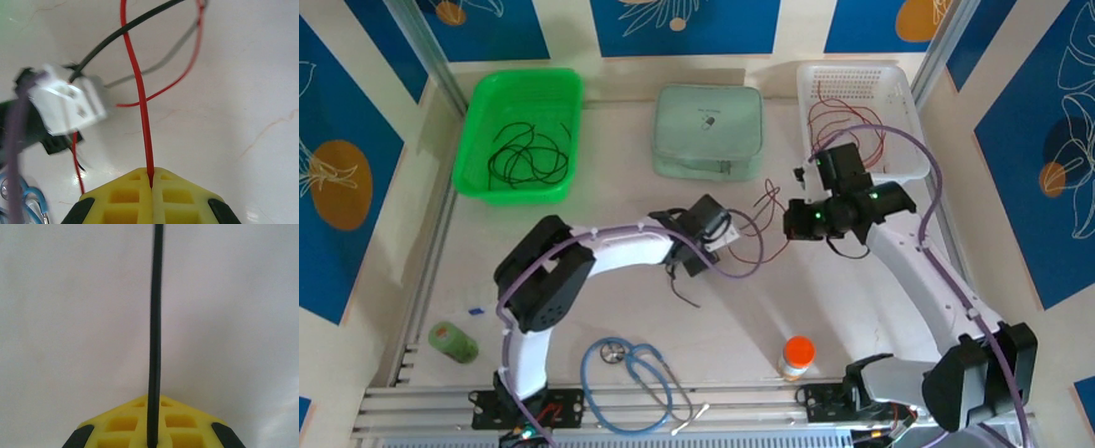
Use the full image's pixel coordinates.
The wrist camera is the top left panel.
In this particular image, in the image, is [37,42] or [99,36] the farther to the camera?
[37,42]

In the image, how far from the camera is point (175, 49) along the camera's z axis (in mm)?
253

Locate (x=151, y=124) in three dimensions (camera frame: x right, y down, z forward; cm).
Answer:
(0.4, 1.9, 26.7)

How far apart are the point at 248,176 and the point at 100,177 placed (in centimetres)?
21.7

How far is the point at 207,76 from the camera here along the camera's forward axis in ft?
0.785

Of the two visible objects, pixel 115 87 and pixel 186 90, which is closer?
pixel 186 90

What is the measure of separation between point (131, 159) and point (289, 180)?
0.201 metres

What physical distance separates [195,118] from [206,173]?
0.244 feet

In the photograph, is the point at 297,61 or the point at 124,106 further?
the point at 124,106

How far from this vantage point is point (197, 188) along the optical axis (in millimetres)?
71

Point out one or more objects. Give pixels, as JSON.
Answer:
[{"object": "black cable", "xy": [121, 33]}, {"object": "red cable", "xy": [139, 102]}]

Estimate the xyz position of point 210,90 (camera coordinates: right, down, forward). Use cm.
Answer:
(8.0, -2.8, 23.9)

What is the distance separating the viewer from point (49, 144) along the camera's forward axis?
22.9 cm

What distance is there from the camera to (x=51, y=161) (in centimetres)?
33.6

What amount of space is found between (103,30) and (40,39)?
0.453 feet

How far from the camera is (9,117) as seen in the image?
0.579 ft

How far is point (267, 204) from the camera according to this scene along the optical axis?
218 mm

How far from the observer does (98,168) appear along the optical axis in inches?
11.82
